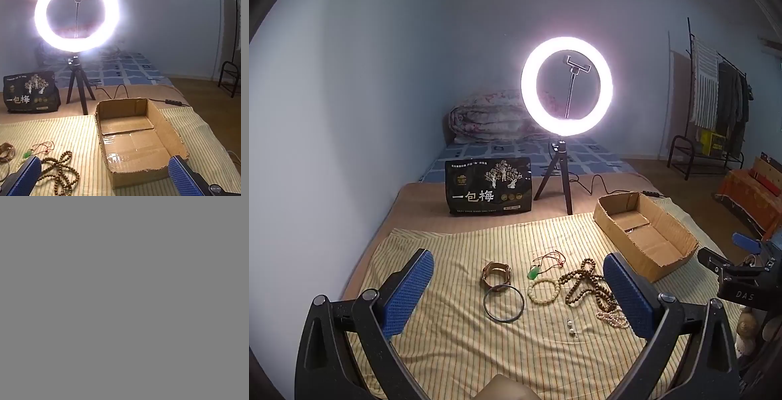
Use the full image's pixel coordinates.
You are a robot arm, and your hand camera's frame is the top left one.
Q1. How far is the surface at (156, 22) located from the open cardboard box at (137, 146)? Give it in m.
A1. It's about 1.676 meters.

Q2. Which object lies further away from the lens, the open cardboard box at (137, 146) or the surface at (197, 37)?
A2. I'd go with the surface at (197, 37).

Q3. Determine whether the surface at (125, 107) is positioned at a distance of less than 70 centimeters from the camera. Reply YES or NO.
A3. YES

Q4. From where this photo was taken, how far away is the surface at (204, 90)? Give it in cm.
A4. Roughly 160.4 centimeters.

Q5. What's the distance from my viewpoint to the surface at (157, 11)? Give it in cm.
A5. 156.6 centimeters from the camera.

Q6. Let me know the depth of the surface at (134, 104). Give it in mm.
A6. Maybe 488 millimeters.

